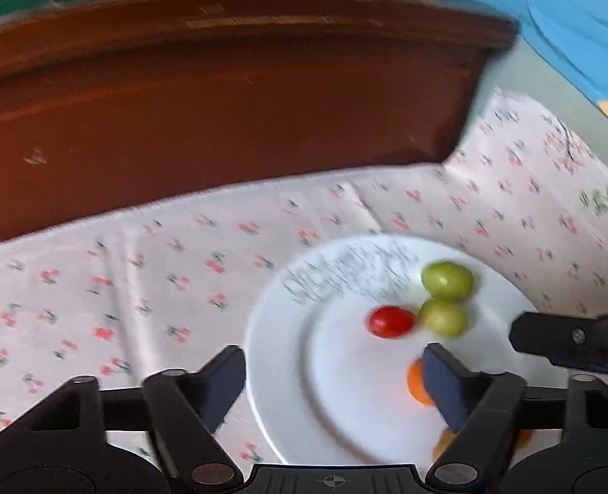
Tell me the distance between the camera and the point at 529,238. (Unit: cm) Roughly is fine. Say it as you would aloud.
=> thirty-three centimetres
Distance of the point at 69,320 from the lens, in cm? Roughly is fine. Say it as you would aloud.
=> twenty-four centimetres
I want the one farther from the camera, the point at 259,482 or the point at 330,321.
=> the point at 330,321
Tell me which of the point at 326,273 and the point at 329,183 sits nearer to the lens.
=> the point at 326,273
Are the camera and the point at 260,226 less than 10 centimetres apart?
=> no
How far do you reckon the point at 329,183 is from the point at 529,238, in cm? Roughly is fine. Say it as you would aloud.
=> nineteen centimetres
